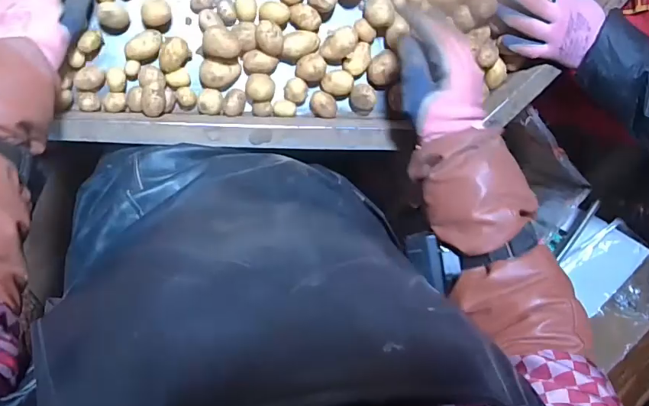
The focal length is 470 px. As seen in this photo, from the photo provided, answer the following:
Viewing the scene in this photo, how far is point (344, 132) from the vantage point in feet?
1.700

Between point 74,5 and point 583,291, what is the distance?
915 millimetres

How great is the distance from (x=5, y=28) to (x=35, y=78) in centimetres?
9.8

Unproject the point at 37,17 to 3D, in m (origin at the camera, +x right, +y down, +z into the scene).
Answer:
(-0.293, -0.185, 0.390)

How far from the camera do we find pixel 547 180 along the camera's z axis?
0.911m

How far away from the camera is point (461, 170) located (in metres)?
0.414

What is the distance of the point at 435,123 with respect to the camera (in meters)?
0.423

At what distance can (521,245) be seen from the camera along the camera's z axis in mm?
413

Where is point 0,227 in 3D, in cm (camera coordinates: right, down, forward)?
(-24.2, 3.0, 29.8)

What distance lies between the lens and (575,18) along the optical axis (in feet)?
1.562

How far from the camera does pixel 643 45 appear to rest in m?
0.453

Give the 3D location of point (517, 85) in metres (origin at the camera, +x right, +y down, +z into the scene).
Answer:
(0.247, -0.132, 0.542)

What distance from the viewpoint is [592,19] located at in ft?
1.583

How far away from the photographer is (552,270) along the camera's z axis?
0.394 m
